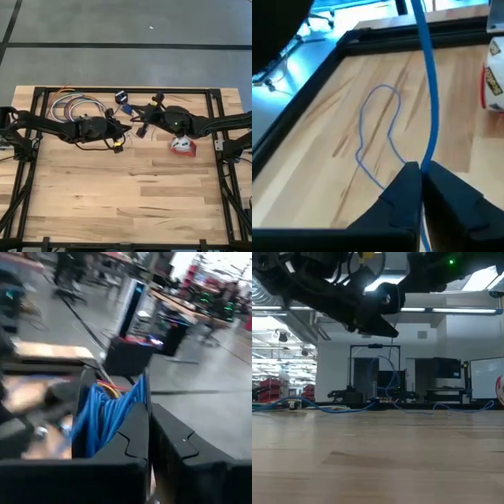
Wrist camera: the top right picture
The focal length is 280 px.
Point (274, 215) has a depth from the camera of 0.32 m.
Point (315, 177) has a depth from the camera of 0.35 m.
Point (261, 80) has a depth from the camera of 2.65 m.
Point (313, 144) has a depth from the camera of 0.40 m.
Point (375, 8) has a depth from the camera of 3.16 m.
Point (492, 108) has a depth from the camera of 0.31 m.
